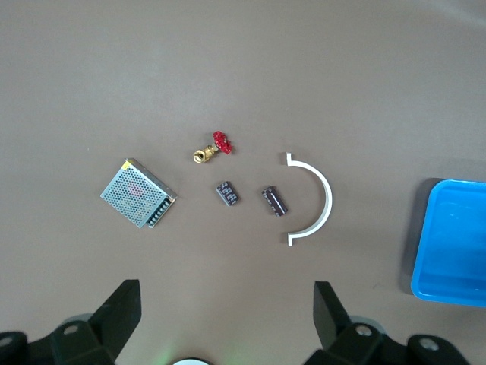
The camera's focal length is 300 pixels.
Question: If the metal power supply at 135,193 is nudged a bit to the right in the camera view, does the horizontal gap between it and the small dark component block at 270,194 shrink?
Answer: Yes

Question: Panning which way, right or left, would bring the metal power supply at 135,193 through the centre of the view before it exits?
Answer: Left

